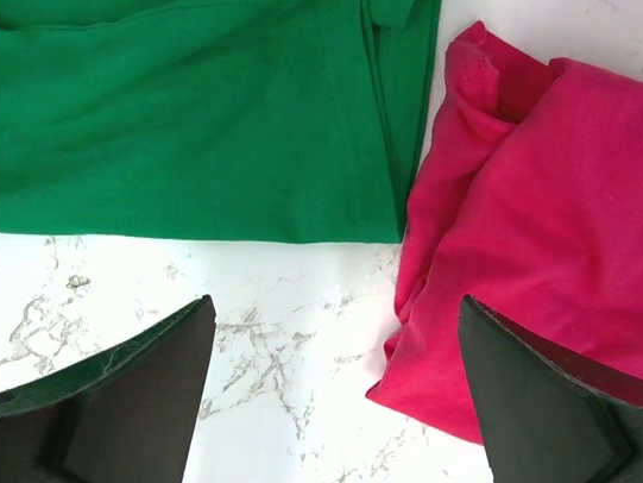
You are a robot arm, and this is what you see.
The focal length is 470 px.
Along the viewing direction, how far away is the green hem near (177, 104)? Use inches. Leave out the unit.
8.8
Less than 10 inches between the lens and the crumpled magenta-red t-shirt near (581, 223)? True or false?
true
Work out which of the surface at (17, 199) and the surface at (172, 402) is closer to the camera.
surface at (172, 402)
Tell me the distance between the green hem near (177, 104) and the crumpled magenta-red t-shirt near (581, 223). Use inches. Leave out the unit.
7.7
Depth of the surface at (35, 155) from the viewer? Use inches. Leave out the unit.
9.0
